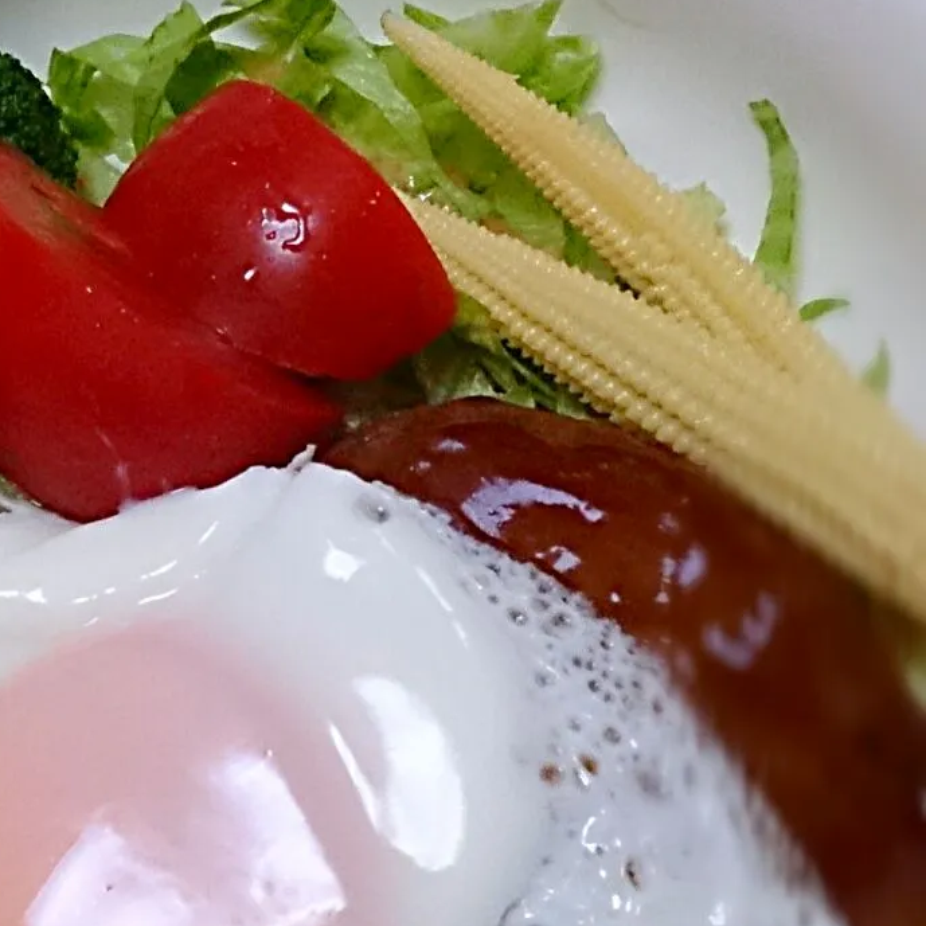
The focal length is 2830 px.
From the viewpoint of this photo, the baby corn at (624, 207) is 300 mm away.
